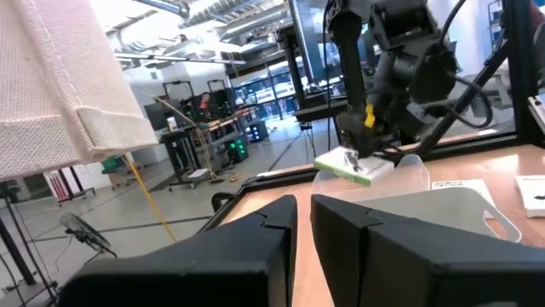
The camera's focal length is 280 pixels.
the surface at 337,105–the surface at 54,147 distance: 1.28m
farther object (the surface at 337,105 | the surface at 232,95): The surface at 232,95
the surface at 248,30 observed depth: 4.77m
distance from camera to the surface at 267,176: 0.92m
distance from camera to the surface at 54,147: 0.09m
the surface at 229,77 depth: 4.96m
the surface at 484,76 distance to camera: 0.65m
